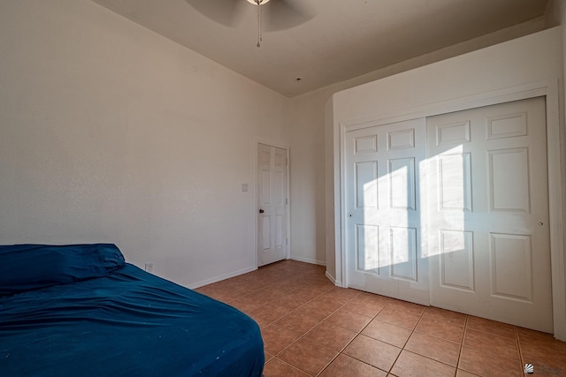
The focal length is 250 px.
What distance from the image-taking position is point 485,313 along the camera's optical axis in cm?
236

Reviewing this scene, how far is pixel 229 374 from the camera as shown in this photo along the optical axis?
41.3 inches

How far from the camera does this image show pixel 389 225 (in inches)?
114

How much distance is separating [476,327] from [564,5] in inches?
110

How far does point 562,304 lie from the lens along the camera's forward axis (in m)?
2.00

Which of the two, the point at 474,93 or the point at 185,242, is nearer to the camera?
the point at 474,93

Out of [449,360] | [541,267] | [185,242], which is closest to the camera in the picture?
[449,360]

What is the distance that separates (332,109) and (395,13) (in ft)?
3.98

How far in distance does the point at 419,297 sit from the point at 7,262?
3.56 m

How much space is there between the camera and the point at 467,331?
2.14 meters

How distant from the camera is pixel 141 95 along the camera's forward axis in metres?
2.77

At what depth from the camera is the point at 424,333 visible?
83.4 inches

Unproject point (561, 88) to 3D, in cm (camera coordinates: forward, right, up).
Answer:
(204, 230, 82)

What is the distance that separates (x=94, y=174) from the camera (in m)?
2.42

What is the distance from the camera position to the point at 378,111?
2969mm

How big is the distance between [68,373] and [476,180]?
10.4ft

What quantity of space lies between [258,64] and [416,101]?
2.19 m

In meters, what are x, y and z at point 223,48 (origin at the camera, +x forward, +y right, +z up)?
(3.20, -0.77, 1.82)

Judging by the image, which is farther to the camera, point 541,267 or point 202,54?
point 202,54

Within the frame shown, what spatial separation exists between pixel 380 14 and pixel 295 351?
3327mm

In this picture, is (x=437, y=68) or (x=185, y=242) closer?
(x=437, y=68)

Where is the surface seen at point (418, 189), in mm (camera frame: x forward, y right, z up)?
(2713, 1488, -10)

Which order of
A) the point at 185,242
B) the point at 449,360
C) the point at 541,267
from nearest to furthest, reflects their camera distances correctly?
1. the point at 449,360
2. the point at 541,267
3. the point at 185,242
